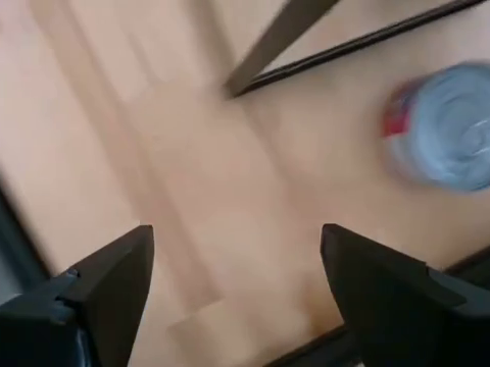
### In the image from the wrist camera, what shift lines the gripper up on the salmon can located at (x=456, y=116)?
Right 146 millimetres, up 22 millimetres

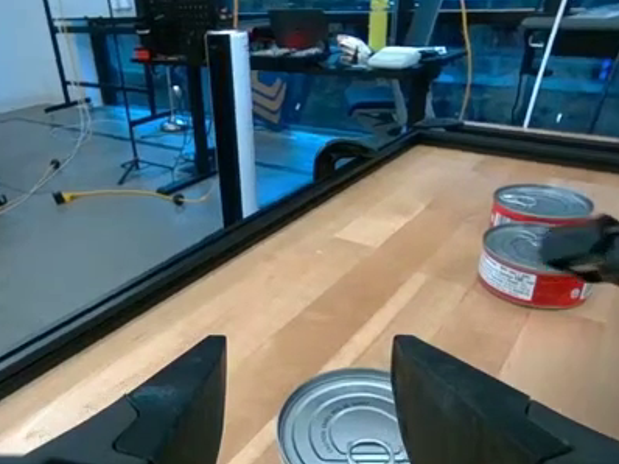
### In the image from the wrist camera, what shift lines the gripper up on the lid located at (x=344, y=453)?
Right 25 millimetres, down 100 millimetres

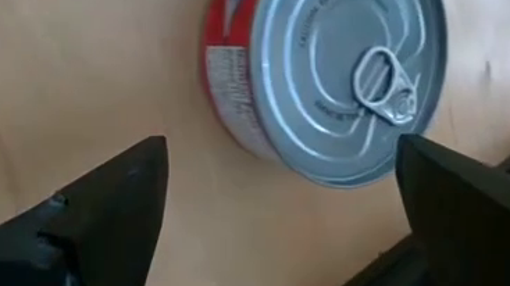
### In the image from the wrist camera, what shift lines the gripper up on the salmon can located at (x=325, y=46)?
Right 16 millimetres, up 19 millimetres

